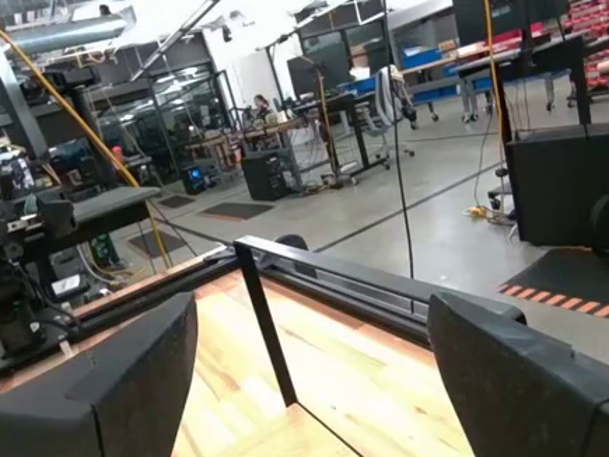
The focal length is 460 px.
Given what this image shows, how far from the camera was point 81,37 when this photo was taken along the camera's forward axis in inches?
184.36

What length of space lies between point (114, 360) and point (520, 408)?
0.216 feet

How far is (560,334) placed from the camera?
1729mm

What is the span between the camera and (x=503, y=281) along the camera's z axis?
87.32 inches

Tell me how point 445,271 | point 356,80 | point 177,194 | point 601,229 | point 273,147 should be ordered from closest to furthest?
point 601,229, point 445,271, point 356,80, point 273,147, point 177,194

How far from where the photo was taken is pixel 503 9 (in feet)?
8.374

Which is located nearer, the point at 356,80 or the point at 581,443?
the point at 581,443

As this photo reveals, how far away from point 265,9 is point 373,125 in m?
1.792

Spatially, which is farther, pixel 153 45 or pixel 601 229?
pixel 153 45

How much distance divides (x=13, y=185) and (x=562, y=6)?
107.07 inches

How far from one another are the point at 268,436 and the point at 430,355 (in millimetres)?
186

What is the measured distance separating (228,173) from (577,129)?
13.580 feet

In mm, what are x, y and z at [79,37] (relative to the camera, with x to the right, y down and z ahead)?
(-2402, -2036, 4669)

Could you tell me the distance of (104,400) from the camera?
0.059 metres

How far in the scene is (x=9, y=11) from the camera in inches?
149.94

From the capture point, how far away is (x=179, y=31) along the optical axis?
4977 mm

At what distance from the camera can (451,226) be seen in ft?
10.050

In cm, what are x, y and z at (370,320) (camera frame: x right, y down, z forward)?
(7.3, 10.3, 51.1)

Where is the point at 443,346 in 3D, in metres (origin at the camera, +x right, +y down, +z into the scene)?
(0.030, 0.026, 0.101)

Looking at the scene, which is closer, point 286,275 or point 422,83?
point 286,275

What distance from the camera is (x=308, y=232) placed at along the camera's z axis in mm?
3733

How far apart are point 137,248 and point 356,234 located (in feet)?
6.926

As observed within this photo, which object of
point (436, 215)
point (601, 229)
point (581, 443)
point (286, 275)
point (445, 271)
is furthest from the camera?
point (436, 215)
